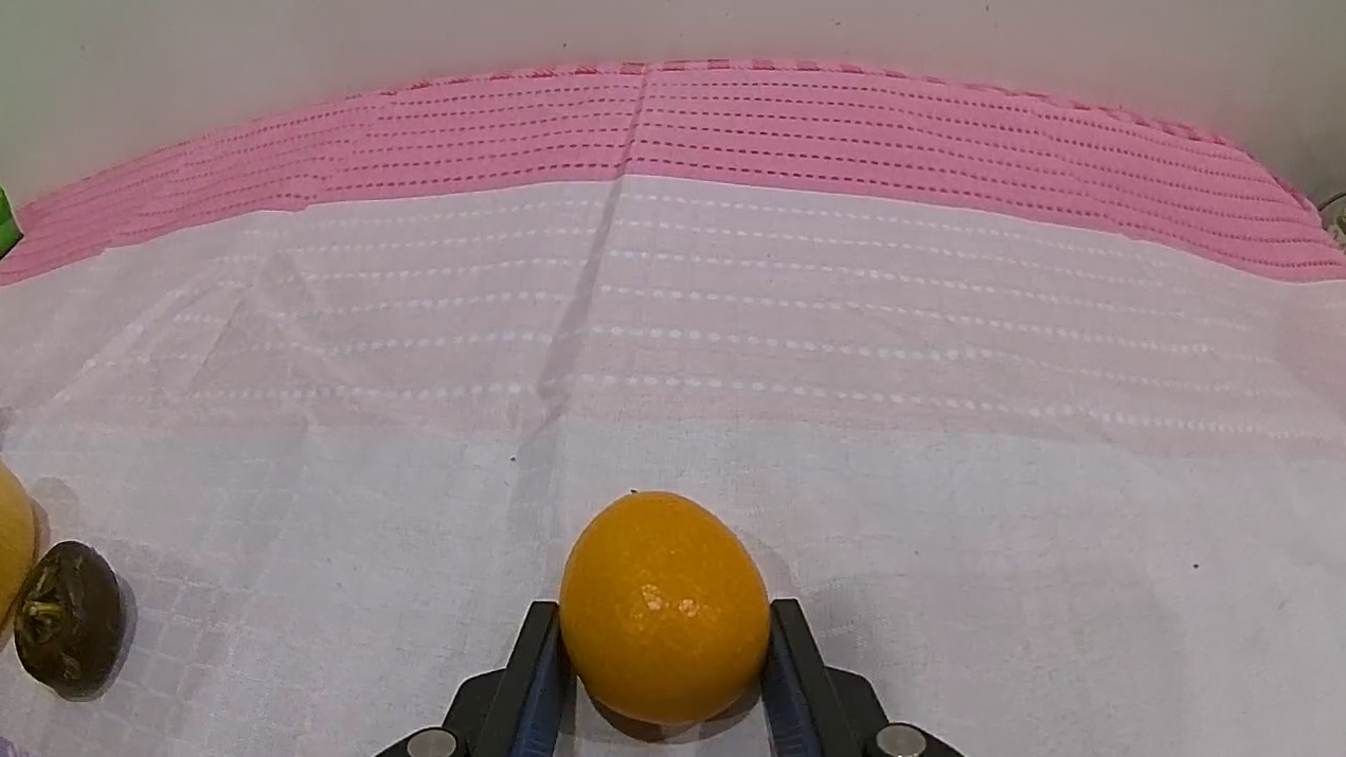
the orange citrus fruit - width (m)	0.035
